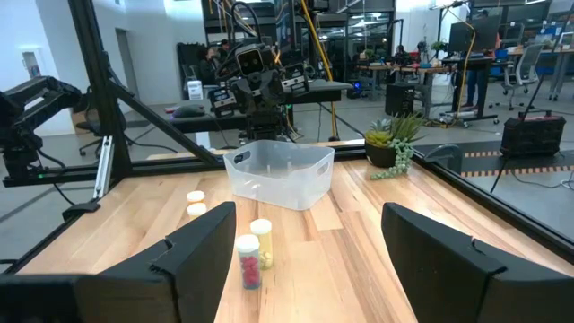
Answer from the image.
Query: distance camera the surface at (379, 210)
Reply in plain English.
Result: It's 51.1 cm away.
Query: Need to know if the surface at (56, 17) is further from the camera than the surface at (147, 252). Answer yes or no.
Result: Yes
Query: The surface at (56, 17) to the surface at (438, 195), how far? Reply in plain English.
Result: 533.4 cm or so.
Query: How far does the camera sit from the surface at (49, 201)? Reply in plain English.
Result: Close to 248.2 cm.
Query: what's the gap in depth from the surface at (457, 286) to the surface at (25, 213)
Reply in plain English.
Result: By about 224.7 cm.
Query: Quick one: depth of the surface at (438, 195)? Reply in plain English.
Result: About 55.0 cm from the camera.
